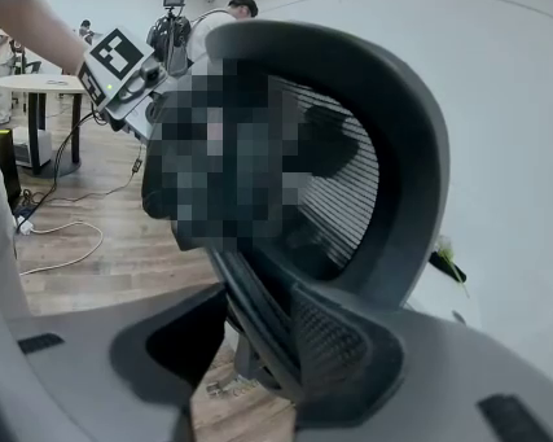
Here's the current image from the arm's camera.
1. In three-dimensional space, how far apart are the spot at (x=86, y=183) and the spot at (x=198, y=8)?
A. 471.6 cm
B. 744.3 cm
A
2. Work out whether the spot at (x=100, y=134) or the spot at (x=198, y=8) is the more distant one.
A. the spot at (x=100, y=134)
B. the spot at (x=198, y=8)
B
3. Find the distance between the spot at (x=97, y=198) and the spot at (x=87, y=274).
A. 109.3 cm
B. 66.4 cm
B
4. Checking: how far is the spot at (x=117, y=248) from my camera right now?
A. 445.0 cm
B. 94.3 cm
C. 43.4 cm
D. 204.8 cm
B
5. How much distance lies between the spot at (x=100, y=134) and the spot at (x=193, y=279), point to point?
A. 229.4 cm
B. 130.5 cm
A
